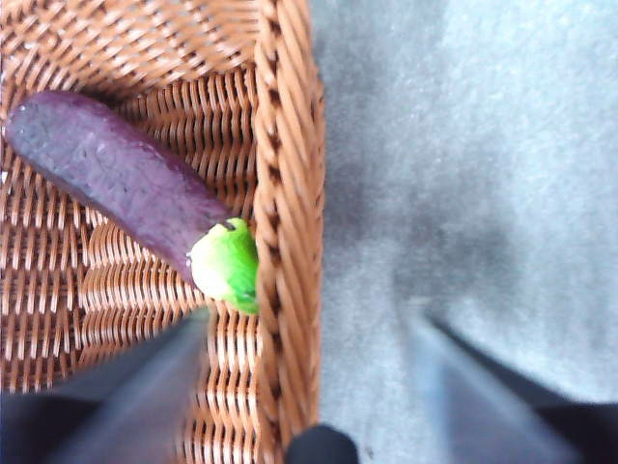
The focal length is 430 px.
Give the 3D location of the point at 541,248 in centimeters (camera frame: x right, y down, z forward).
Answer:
(7.2, 0.6, 14.1)

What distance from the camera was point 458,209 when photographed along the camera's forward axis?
0.504 feet

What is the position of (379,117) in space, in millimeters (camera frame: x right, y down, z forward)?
(24, -44, 170)

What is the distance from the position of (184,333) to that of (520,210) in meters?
0.11

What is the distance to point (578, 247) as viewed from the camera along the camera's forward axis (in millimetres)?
136

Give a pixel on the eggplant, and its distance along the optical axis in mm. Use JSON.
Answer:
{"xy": [116, 184], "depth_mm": 162}

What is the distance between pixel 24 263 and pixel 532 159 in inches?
8.99

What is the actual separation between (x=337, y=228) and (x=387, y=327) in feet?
0.14

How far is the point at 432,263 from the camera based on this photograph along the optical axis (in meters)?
0.16

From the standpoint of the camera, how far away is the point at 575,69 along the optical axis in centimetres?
13.9

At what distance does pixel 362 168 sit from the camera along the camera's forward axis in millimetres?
171

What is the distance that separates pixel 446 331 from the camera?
0.12 meters

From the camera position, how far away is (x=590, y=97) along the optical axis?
0.14 metres

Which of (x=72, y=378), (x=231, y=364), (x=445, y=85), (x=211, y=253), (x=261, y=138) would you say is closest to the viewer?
(x=72, y=378)

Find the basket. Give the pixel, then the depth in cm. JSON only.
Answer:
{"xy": [289, 193], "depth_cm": 10.8}

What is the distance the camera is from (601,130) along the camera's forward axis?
135 millimetres

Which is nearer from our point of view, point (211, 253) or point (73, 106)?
point (211, 253)

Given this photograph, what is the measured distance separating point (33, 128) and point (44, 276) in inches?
3.02

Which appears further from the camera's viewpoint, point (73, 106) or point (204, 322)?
point (73, 106)
